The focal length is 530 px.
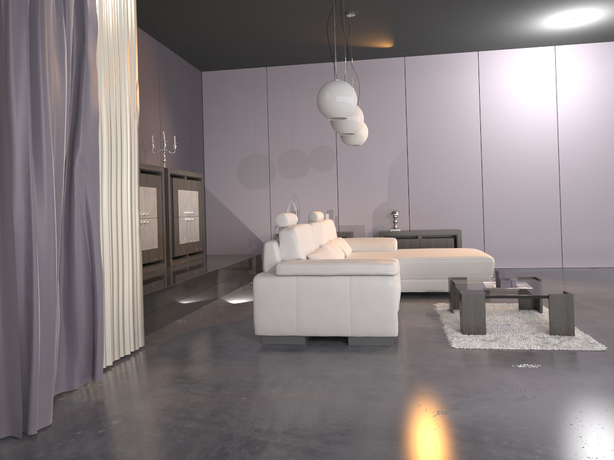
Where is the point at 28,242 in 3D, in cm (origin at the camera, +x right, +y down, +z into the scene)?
(-113, 16, 216)

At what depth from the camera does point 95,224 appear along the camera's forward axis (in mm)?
2658

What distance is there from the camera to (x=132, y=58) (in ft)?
11.4

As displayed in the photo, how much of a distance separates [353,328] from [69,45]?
89.0 inches

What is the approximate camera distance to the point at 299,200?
772cm

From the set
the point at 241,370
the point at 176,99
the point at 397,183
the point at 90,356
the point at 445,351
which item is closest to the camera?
the point at 90,356

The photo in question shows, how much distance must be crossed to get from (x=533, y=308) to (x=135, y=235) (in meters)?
3.14

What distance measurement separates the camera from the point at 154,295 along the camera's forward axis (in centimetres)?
399

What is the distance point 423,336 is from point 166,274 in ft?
8.58

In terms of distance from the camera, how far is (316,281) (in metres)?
3.41

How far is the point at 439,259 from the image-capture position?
504cm

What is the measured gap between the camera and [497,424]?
2.11m

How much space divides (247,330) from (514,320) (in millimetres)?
1985

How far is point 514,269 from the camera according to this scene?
7.16 m

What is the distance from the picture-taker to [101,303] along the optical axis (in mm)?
2651

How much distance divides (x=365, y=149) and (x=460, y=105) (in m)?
1.44

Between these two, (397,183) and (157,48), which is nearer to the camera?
(157,48)

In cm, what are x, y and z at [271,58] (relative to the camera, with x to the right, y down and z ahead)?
(-50, -202, 738)

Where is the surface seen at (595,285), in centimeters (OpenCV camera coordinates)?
(302, 86, 557)

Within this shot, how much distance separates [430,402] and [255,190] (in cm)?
573

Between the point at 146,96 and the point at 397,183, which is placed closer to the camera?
the point at 146,96

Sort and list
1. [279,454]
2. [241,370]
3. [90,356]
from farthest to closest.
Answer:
[241,370] > [90,356] > [279,454]

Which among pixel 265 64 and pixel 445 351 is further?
pixel 265 64
